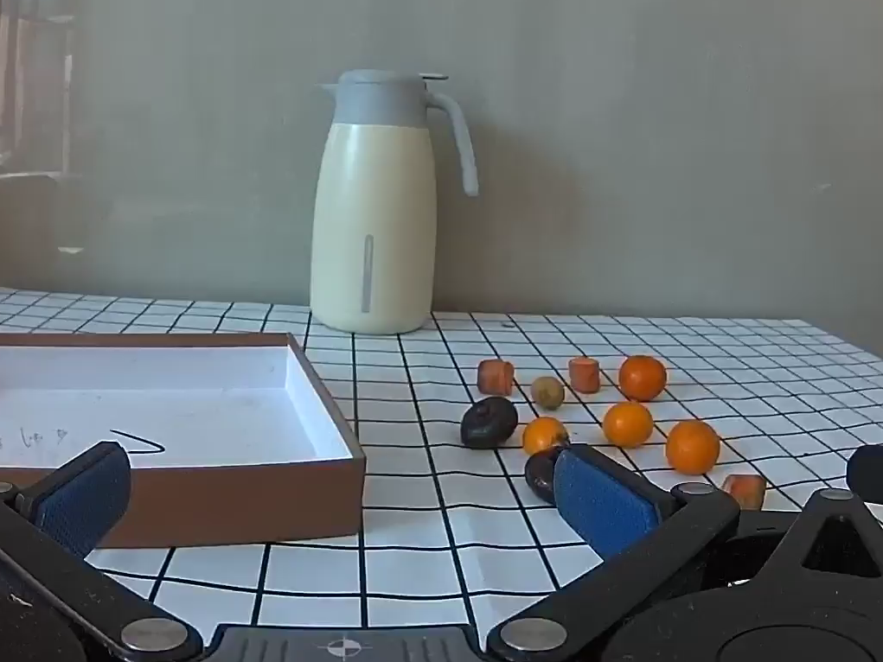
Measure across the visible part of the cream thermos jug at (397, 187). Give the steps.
Actual size ≈ 27.2 cm
Opposite edges: (386, 333), (406, 72)
Apparent size = √((406 − 386)² + (333 − 72)²) = 262 px
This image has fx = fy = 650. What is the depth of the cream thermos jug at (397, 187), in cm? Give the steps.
Distance from the camera = focal length × actual size / apparent size = 650 × 27.2 / 262 = 67.5 cm
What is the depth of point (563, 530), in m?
0.33
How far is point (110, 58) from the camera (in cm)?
74.5
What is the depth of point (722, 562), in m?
0.08
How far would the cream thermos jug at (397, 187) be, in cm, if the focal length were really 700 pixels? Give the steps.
Distance from the camera = focal length × actual size / apparent size = 700 × 27.2 / 262 = 72.7 cm
